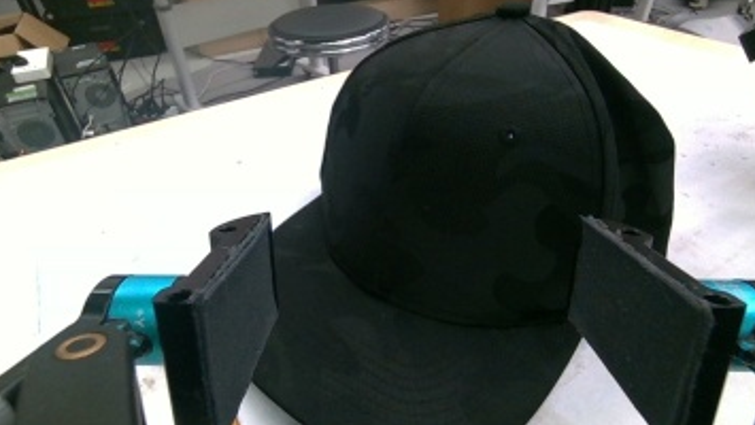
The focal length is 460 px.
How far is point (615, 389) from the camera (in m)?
0.205
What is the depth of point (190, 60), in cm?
235.7
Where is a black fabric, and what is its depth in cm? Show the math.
Position in the image: (485, 143)
Edge pixels: (300, 422), (595, 51)
Apparent size = sqrt((595 - 300)^2 + (422 - 51)^2) = 474 px
Real size ≈ 20.1 cm
Distance = focal length * real size / apparent size = 460 * 20.1 / 474 = 19.5 cm
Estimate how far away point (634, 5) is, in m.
2.501
